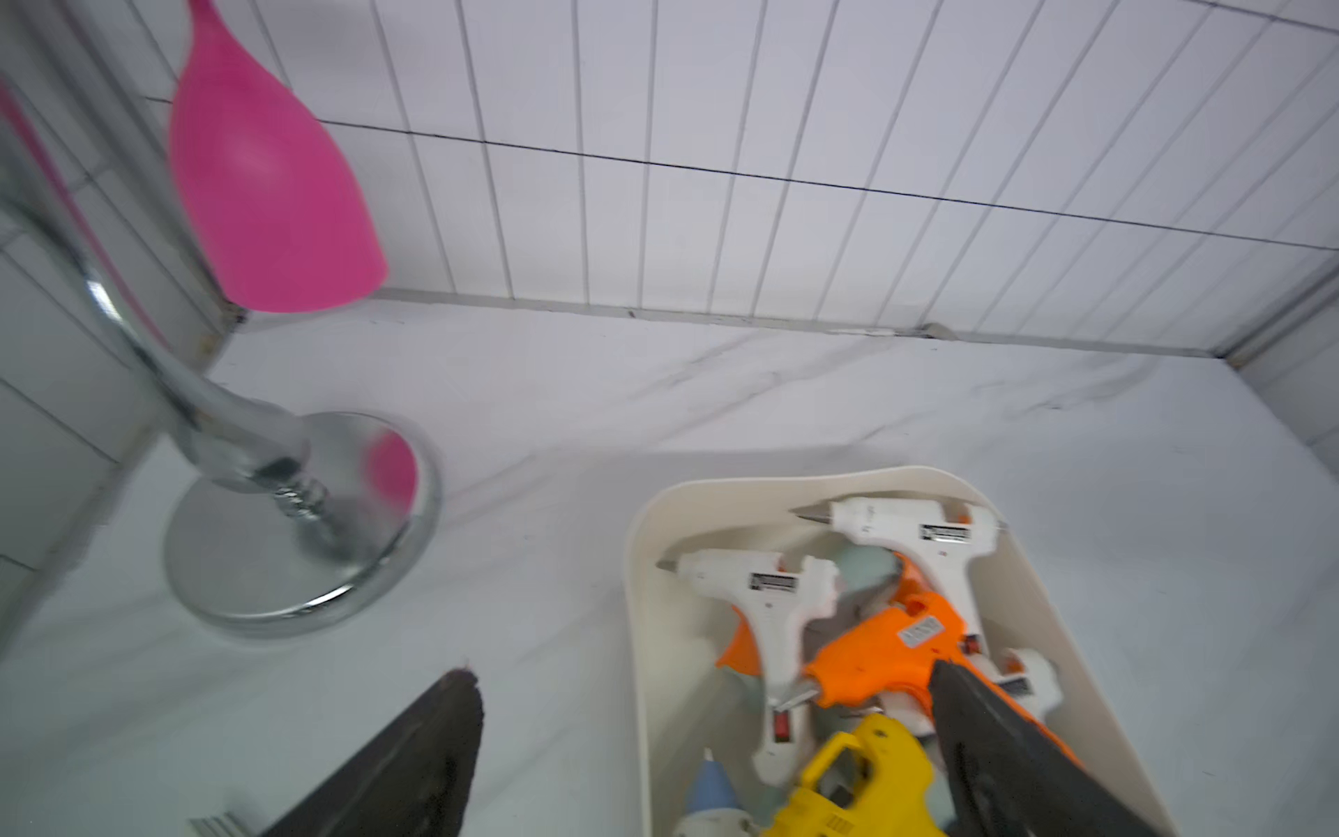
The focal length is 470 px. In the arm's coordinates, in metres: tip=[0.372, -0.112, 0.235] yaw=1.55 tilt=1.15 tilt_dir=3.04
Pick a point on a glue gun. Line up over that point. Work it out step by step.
Glue gun: at (778, 600)
Going straight down, the gripper lands at: (622, 772)
Offset right in the picture ≈ 0.077 m
Offset up in the picture ≈ 0.071 m
Picture right, in the arm's axes = (cos(yaw), sin(yaw)) = (cos(1.55), sin(1.55)) = (0.021, 1.000)
Picture up, in the arm's axes = (-sin(yaw), cos(yaw)) = (-1.000, 0.021)
Move = offset right × picture right + offset up × picture up = 0.077 × (0.021, 1.000) + 0.071 × (-1.000, 0.021) = (-0.069, 0.078) m
Target = tip + move = (0.372, -0.112) + (-0.069, 0.078) = (0.303, -0.034) m
Distance to move = √((-0.069)² + 0.078²) = 0.104 m
Lined up before the move (within 0.02 m)? 0.104 ≥ 0.02, so no
